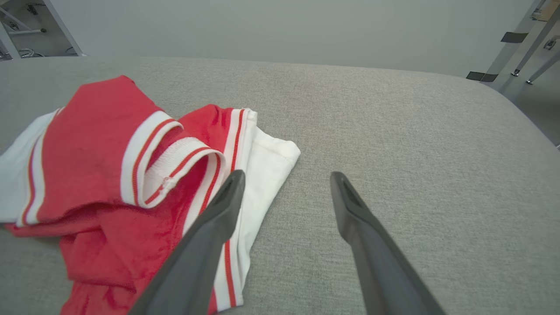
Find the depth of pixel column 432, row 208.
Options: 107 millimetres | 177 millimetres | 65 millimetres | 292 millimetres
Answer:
177 millimetres
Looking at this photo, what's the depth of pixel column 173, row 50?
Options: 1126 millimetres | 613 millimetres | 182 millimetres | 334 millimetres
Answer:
613 millimetres
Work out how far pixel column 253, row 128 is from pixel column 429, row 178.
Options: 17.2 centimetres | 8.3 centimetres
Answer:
17.2 centimetres
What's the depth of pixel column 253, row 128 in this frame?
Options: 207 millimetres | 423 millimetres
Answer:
207 millimetres
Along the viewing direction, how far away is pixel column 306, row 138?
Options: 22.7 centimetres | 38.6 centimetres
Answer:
22.7 centimetres
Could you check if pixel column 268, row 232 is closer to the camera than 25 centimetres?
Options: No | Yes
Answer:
Yes
